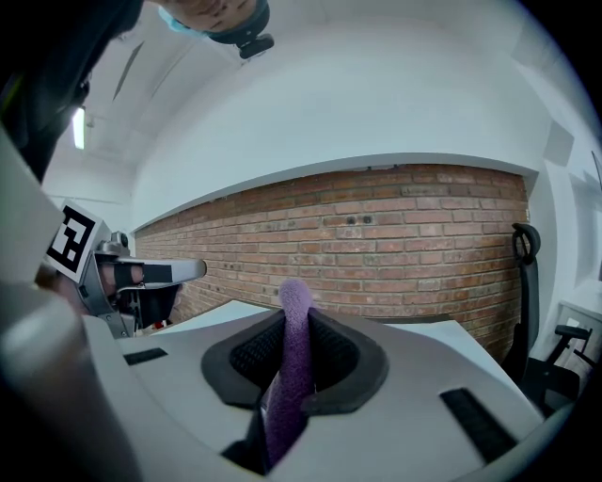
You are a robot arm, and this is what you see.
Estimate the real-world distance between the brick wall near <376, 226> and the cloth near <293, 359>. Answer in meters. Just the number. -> 0.616
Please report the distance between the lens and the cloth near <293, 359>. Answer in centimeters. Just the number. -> 8.1
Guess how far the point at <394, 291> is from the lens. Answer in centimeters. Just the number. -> 53.1
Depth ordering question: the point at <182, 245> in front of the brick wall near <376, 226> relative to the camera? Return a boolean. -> False
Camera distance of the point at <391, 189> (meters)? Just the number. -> 0.547
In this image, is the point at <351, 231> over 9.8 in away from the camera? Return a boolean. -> True
